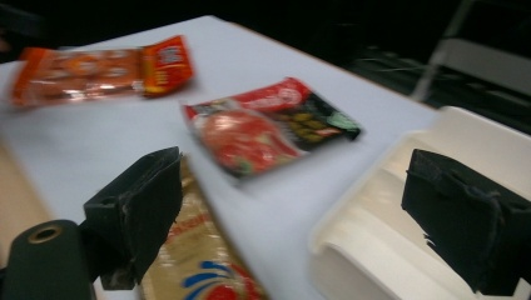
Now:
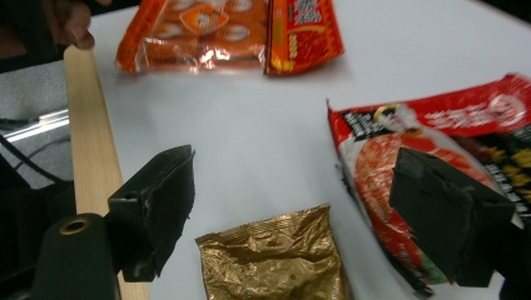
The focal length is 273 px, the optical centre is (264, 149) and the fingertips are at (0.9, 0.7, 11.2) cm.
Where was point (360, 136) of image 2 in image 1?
[203, 116]
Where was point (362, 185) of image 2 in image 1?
[206, 139]
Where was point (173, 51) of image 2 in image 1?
[62, 88]
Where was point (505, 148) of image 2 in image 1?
[289, 114]
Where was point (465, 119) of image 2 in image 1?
[266, 102]
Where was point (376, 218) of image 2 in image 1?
[216, 152]
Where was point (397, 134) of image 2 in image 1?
[225, 112]
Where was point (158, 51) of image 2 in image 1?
[48, 89]
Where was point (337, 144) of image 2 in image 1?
[189, 122]
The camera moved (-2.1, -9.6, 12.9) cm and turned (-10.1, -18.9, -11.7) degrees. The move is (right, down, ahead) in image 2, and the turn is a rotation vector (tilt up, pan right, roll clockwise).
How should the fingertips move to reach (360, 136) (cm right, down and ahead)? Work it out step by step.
In image 1: (203, 116)
Lens distortion: small
Without the rotation = (203, 116) rotated by (10.1, 18.9, 11.7) degrees = (306, 64)
Shift in y = 64 − 136 = -72 px
Pixels from centre = 64 − 149 = -85 px
Depth = (focal length × move down − pixels from centre × move ahead) ÷ shift = (273 × (-9.6) − (-85) × 12.9) ÷ (-72) = (-2620.8 − (-1096.5)) ÷ (-72) = -1524.3 ÷ (-72) = 21.2 cm
Right of the camera = (x − centre x) × depth ÷ focal length = (360 − 264) × 21.2 ÷ 273 = 7.5 cm
Down from the camera = (y − centre y) × depth ÷ focal length = (136 − 149) × 21.2 ÷ 273 = -1.0 cm
From the fingertips = (right, down, depth) − fingertips = (7.5, -1.0, 21.2) − (0.9, 0.7, 11.2) = (6.6, -1.7, 10.0) cm
Is that point where the fingertips would close? no
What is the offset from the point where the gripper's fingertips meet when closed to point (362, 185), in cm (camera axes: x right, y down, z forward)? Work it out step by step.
In image 1: (206, 139)
Lens distortion: small
Without the rotation = (206, 139) rotated by (10.1, 18.9, 11.7) degrees = (305, 88)
Shift in y = 88 − 185 = -97 px
Pixels from centre = 88 − 149 = -61 px
Depth = (focal length × move down − pixels from centre × move ahead) ÷ shift = (273 × (-9.6) − (-61) × 12.9) ÷ (-97) = (-2620.8 − (-786.9)) ÷ (-97) = -1833.9 ÷ (-97) = 18.9 cm
Right of the camera = (x − centre x) × depth ÷ focal length = (362 − 264) × 18.9 ÷ 273 = 6.8 cm
Down from the camera = (y − centre y) × depth ÷ focal length = (185 − 149) × 18.9 ÷ 273 = 2.5 cm
From the fingertips = (right, down, depth) − fingertips = (6.8, 2.5, 18.9) − (0.9, 0.7, 11.2) = (5.9, 1.8, 7.7) cm
Is that point where the fingertips would close? no
